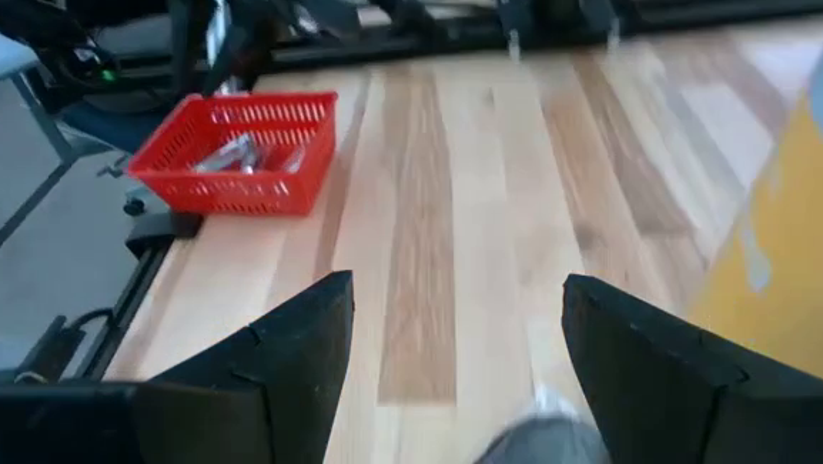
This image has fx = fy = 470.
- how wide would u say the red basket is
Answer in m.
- 0.160 meters
